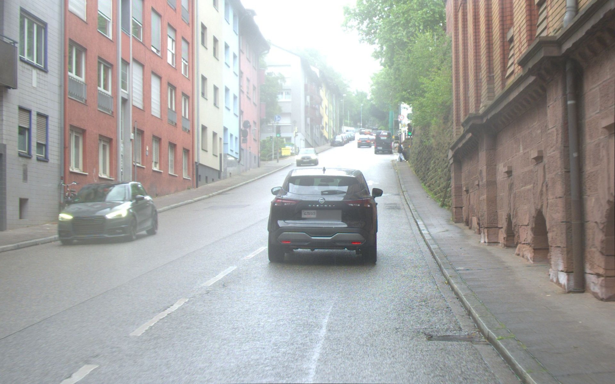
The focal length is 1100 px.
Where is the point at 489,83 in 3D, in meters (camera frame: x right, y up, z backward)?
(4.18, 2.37, -24.94)

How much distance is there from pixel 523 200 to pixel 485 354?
29.9 ft

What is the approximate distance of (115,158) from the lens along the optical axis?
4016cm

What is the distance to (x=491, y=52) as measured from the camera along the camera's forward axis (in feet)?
71.6

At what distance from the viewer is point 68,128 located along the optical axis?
33.5 meters

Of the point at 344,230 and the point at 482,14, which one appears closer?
the point at 344,230

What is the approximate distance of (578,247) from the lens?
12.9 m

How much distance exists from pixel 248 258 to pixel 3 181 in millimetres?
11696

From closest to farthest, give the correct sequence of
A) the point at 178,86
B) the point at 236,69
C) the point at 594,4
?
the point at 594,4 < the point at 178,86 < the point at 236,69

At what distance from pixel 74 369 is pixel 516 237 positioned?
496 inches

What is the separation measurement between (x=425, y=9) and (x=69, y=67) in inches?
1846

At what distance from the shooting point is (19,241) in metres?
24.6

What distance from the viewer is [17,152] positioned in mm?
29127

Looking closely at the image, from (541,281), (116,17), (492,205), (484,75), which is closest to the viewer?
(541,281)

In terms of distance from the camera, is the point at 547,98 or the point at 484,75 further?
the point at 484,75

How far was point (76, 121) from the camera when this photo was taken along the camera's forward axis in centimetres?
3416

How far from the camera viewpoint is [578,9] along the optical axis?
12921mm

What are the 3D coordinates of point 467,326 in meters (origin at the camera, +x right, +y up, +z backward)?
(1.68, -1.42, -11.35)

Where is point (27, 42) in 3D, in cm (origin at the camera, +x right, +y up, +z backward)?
(-737, 384, -2910)

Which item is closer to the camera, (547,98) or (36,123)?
(547,98)

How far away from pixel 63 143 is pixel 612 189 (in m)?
24.0

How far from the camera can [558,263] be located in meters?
13.9

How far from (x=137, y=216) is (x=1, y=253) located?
367 cm
